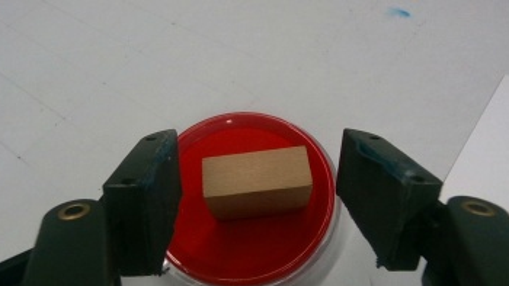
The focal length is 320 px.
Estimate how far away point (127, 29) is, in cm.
20.3
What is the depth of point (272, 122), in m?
0.141
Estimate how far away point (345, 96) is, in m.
0.161
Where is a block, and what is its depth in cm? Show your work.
Location: (258, 180)
Edge pixels: (202, 190), (312, 177)
Apparent span = sqrt((312 - 202)^2 + (190 - 177)^2) = 111 px
Real span ≈ 3.6 cm
Distance from the camera = focal length * real span / apparent span = 320 * 3.6 / 111 = 10.4 cm
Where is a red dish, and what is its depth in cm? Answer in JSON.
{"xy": [255, 240], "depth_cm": 11.7}
